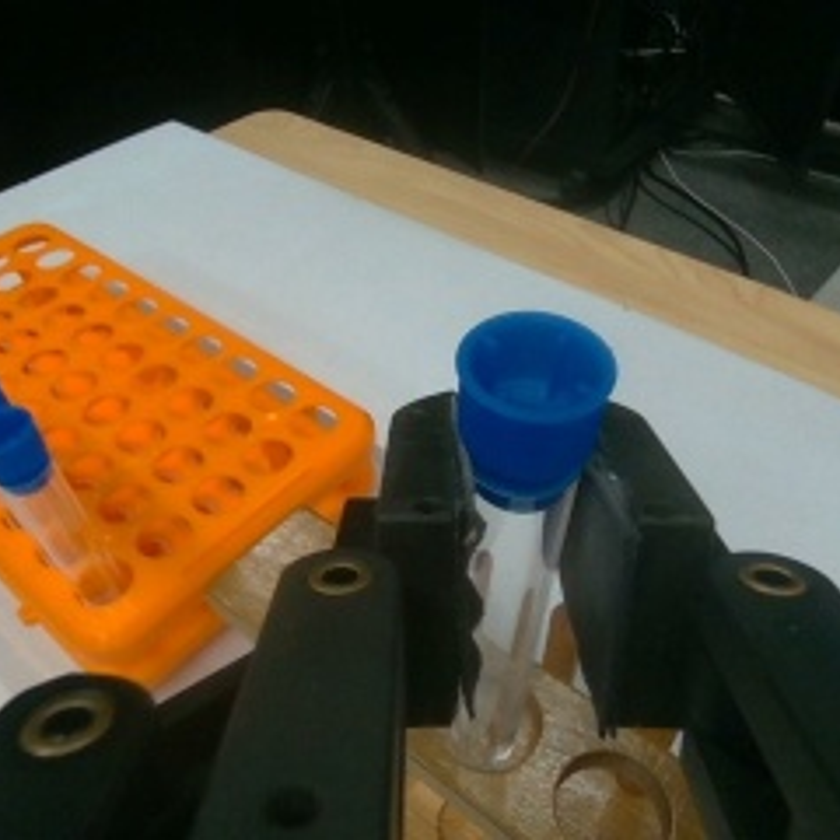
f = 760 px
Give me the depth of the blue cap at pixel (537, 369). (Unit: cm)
8.3cm

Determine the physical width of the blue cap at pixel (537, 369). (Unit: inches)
0.6in

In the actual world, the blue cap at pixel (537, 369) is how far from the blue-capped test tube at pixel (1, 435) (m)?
0.162m

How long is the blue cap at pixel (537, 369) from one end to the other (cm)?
2.1cm

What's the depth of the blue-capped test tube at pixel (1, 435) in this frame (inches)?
7.5in

